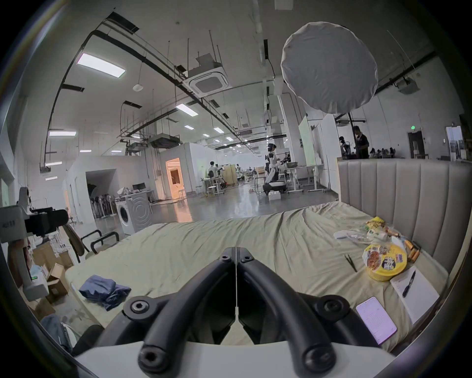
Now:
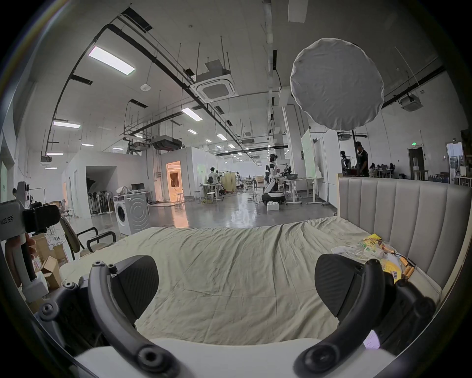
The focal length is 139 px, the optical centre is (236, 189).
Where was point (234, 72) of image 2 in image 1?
[225, 64]
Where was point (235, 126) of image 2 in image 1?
[231, 119]
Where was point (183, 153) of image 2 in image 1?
[181, 149]
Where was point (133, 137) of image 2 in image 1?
[130, 138]
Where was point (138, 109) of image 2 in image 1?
[132, 110]
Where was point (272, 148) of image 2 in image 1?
[270, 138]
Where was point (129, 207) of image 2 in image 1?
[131, 207]
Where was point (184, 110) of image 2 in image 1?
[178, 106]
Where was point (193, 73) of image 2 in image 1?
[185, 69]
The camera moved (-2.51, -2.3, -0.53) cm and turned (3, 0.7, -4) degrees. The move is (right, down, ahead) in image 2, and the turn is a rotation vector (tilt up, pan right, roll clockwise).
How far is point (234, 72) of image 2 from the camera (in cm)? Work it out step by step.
Match in image 1: (225, 64)
Lens distortion: too large to triangulate
Estimated depth ≈ 433.4 cm
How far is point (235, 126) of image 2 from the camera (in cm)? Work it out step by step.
Match in image 1: (231, 119)
Lens distortion: too large to triangulate
Estimated depth ≈ 809.5 cm
